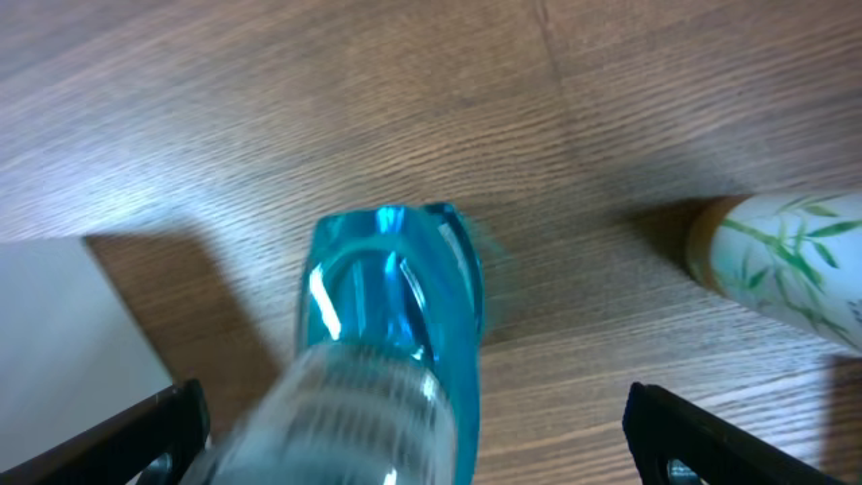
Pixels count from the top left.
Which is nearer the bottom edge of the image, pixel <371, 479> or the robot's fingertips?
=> Pixel <371, 479>
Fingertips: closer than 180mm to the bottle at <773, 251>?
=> Yes
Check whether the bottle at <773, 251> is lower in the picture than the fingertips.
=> No
